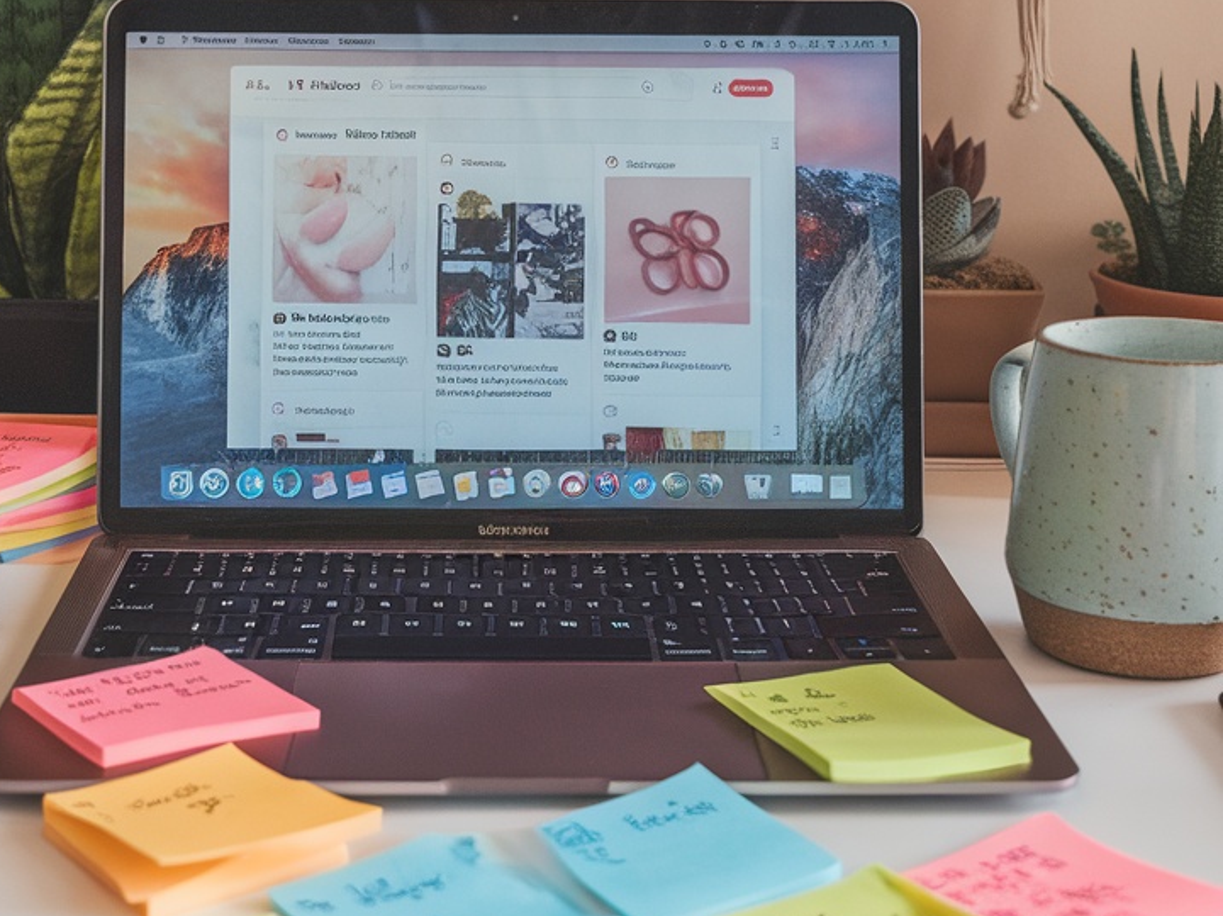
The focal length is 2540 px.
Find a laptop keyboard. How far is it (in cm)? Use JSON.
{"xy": [521, 608], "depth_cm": 86.9}
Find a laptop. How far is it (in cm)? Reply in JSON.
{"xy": [513, 385], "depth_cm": 95.1}
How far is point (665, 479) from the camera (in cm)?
94.4
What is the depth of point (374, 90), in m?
0.96
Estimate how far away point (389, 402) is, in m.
0.95
